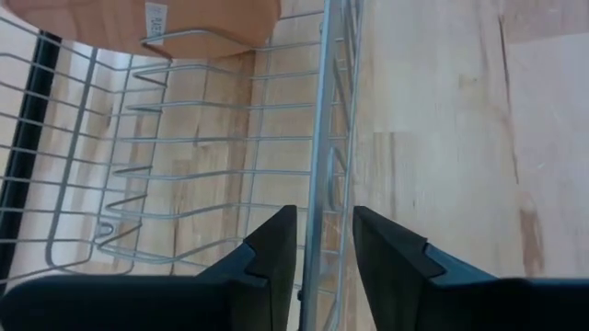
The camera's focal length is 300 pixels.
[INFO] camera depth of point (x=349, y=286): 21.3 cm.
[INFO] depth excess of point (x=371, y=103) over point (x=359, y=235): 13.6 cm.
[INFO] estimated 3D distance, point (x=441, y=149) to point (x=454, y=81): 5.1 cm.
[INFO] point (x=454, y=81) vs point (x=51, y=98) farther: Point (x=51, y=98).
[INFO] point (x=226, y=108) depth from viewpoint: 29.0 cm.
[INFO] point (x=441, y=149) z distance from camera: 20.6 cm.
